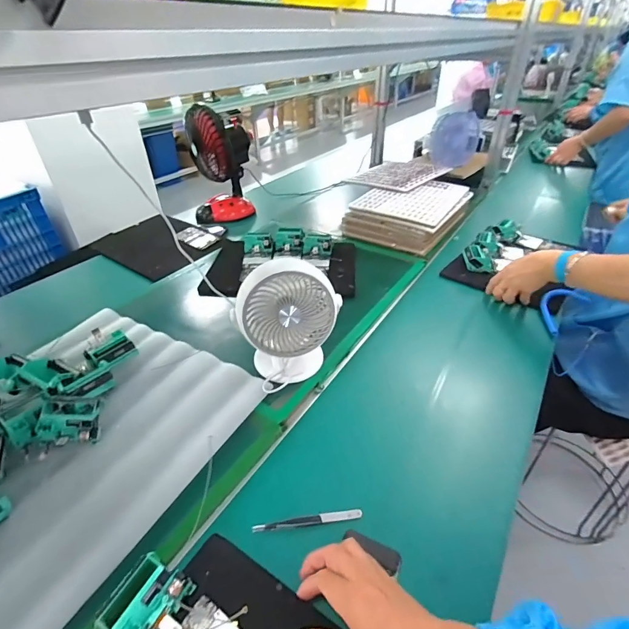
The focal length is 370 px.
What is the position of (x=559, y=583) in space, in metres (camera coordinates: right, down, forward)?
(0.713, 0.782, 1.087)

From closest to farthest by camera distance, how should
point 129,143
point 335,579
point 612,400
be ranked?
point 335,579, point 612,400, point 129,143

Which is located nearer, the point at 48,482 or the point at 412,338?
the point at 48,482

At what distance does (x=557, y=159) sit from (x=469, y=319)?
1.36m

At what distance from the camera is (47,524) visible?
1.415ft

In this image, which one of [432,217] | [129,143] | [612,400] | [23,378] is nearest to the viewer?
[23,378]

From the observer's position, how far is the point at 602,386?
2.584ft

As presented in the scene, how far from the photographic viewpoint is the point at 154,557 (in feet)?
1.23

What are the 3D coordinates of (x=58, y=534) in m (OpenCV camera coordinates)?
(-0.295, 0.254, 0.427)

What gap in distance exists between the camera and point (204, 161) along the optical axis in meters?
1.13

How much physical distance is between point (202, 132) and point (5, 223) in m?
0.82

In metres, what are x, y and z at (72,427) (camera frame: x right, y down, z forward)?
(-0.321, 0.150, 0.492)

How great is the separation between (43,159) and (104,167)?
31.4 cm

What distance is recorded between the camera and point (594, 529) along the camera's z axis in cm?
108.6

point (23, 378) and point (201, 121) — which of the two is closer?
point (23, 378)

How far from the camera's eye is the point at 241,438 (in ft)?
1.73

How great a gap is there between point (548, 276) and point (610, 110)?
1.25 m

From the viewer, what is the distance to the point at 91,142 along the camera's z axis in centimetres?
155.4

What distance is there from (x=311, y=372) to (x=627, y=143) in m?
1.66

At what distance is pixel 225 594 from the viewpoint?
1.206 ft

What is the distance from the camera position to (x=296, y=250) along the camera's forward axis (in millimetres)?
941

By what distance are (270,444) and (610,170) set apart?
6.013 ft

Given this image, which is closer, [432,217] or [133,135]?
[432,217]
